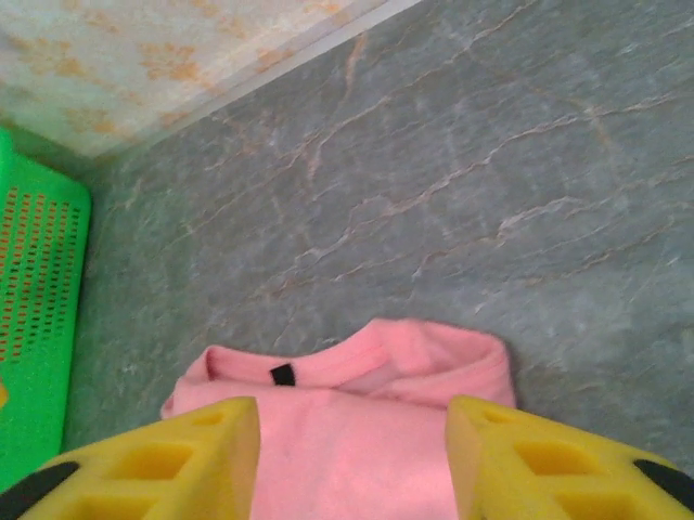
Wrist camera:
For the spot at pixel (144,57) versus the shirt at (358,363), the deeper object is the spot at pixel (144,57).
The spot at pixel (132,64) sits 0.353 m from the camera.
The distance between the lens and the spot at pixel (310,156) is 0.290 m.
The distance of the shirt at (358,363) from the spot at pixel (310,156) is about 0.142 m.
The spot at pixel (485,250) appears at a camera distance of 0.210 m.
The picture puts the spot at pixel (233,450) at a depth of 0.075 m.
In this photo, of the spot at pixel (359,29) and the spot at pixel (405,272), the more distant one is the spot at pixel (359,29).
The actual distance between the spot at pixel (132,64) and the spot at pixel (359,29) is close to 0.201 m.
